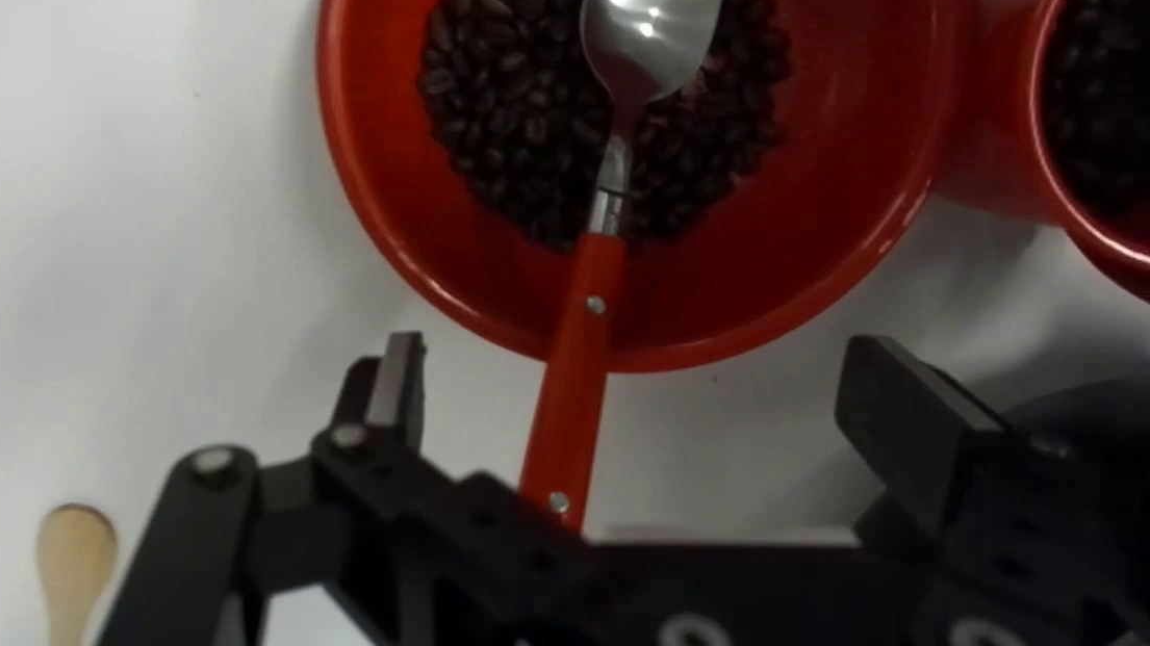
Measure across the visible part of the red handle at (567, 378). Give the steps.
Physical size: about 1.4 cm
Edges: (544, 374), (603, 385)
Apparent size = sqrt((603 - 544)^2 + (385 - 374)^2) = 60 px
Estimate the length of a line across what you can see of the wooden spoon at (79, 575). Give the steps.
Physical size: about 2.7 cm
Edges: (41, 575), (110, 575)
Apparent size = 110 - 41 = 69 px
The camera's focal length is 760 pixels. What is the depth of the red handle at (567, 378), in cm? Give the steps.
Distance from the camera = focal length * physical size / apparent size = 760 * 1.4 / 60 = 17.7 cm
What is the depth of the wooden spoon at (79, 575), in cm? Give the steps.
Distance from the camera = focal length * physical size / apparent size = 760 * 2.7 / 69 = 29.7 cm
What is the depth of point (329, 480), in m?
0.109
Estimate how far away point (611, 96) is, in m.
0.222
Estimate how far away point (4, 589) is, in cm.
29.7
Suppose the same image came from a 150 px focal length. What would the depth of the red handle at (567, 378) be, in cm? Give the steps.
Distance from the camera = focal length * physical size / apparent size = 150 * 1.4 / 60 = 3.5 cm
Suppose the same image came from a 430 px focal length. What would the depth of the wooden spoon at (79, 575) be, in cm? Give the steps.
Distance from the camera = focal length * physical size / apparent size = 430 * 2.7 / 69 = 16.8 cm
